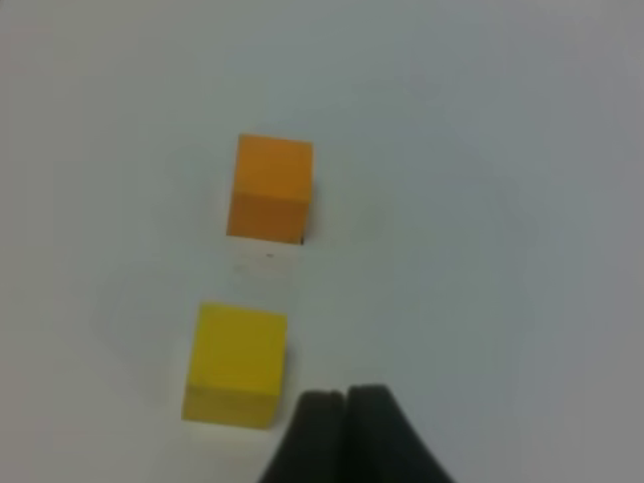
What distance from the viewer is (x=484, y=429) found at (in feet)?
1.330

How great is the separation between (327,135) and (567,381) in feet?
0.662

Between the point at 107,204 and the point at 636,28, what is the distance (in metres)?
0.446

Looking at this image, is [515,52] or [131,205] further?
[515,52]

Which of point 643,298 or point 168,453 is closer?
point 168,453

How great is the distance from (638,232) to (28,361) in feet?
1.193

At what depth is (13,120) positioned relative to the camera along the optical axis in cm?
46.0

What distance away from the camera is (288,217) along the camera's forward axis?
429 mm

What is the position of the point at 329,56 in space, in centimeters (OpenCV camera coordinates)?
(0.5, -12.6, 55.2)

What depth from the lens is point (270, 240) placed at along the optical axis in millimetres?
447

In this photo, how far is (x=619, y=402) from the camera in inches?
16.99

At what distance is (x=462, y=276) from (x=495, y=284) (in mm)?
19

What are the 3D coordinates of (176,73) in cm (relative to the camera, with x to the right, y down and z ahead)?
(-9.2, -10.6, 51.0)

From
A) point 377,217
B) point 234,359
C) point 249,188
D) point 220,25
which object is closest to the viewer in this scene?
point 234,359

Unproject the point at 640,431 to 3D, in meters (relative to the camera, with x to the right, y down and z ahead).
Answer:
(0.163, 0.097, 0.424)

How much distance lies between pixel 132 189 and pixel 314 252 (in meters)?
0.107

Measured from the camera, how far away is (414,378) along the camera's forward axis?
1.358 feet

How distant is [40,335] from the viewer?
385mm

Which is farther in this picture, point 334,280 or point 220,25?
point 220,25

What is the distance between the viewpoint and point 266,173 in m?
0.421

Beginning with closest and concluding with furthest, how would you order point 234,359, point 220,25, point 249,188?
point 234,359, point 249,188, point 220,25

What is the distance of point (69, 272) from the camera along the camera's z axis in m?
0.409

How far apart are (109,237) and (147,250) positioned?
0.021m
